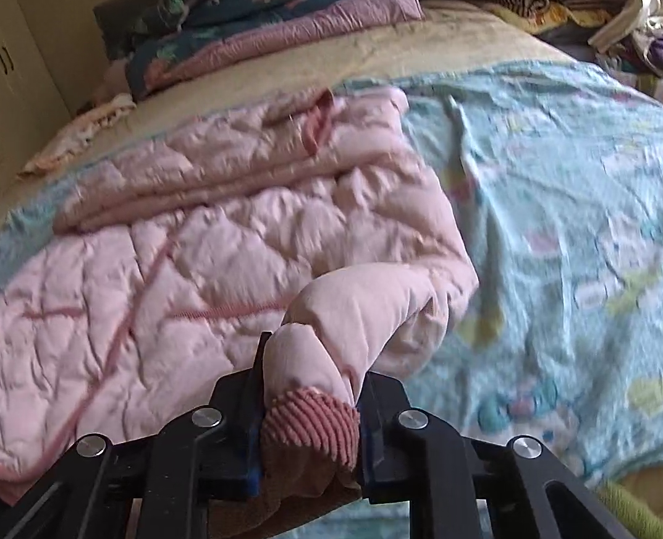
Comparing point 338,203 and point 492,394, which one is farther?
point 338,203

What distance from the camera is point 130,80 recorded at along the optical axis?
4.286 ft

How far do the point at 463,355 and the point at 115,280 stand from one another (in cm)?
31.2

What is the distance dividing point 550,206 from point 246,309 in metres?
0.27

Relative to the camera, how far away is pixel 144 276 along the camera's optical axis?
326mm

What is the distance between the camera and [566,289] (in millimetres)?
235

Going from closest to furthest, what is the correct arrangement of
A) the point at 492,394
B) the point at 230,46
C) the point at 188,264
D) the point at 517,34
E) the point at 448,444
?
1. the point at 448,444
2. the point at 492,394
3. the point at 188,264
4. the point at 517,34
5. the point at 230,46

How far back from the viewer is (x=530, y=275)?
24.9cm

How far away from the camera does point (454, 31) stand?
2.854 feet

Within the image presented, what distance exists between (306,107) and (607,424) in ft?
1.40

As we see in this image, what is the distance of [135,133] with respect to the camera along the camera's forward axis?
0.89 m

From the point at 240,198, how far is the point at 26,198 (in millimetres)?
925

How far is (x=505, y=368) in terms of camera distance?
212 millimetres

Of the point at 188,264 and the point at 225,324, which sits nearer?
the point at 225,324

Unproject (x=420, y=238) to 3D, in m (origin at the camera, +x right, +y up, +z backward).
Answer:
(0.063, 0.021, -0.261)

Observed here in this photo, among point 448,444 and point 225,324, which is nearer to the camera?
point 448,444

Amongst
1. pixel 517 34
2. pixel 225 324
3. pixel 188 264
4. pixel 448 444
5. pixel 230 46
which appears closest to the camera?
pixel 448 444

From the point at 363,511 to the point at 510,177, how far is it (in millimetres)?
317

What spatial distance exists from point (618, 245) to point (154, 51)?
64.89 inches

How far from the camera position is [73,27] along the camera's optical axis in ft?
5.86

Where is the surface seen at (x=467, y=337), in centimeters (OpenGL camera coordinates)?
(8.8, -4.4, -23.3)

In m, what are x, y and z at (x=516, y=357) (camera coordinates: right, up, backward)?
(0.117, -0.056, -0.214)

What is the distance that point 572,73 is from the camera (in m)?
0.51
